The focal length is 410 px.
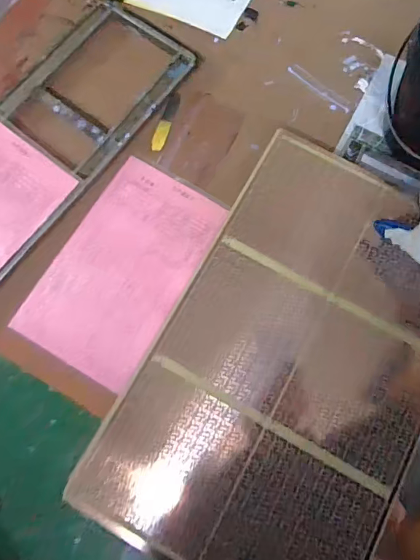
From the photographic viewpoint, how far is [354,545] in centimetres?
48.3

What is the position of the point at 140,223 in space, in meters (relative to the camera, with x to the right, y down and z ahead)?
(-0.098, -0.087, 0.608)

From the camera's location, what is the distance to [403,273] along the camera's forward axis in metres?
0.508

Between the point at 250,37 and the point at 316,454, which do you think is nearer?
the point at 316,454

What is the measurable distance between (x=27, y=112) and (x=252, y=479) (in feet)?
1.981

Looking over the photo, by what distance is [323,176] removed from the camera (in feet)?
1.787

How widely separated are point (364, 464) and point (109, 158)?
21.08 inches

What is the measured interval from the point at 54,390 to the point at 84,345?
73 millimetres

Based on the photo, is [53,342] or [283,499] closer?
[283,499]

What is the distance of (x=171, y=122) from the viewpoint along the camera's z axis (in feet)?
2.077

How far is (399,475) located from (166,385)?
29.6 cm

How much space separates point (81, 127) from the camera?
618 mm

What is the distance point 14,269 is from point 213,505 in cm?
40.8

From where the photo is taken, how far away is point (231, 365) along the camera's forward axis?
20.78 inches

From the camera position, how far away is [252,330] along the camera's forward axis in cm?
53.0

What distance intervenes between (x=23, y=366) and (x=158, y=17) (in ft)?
1.935

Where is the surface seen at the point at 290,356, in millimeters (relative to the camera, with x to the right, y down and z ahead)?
(104, 93, 518)

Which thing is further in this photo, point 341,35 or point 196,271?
point 341,35

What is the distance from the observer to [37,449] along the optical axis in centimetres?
62.3

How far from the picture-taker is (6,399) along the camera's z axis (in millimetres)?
626

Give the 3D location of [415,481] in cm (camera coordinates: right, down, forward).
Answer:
(27.2, 26.1, 53.8)
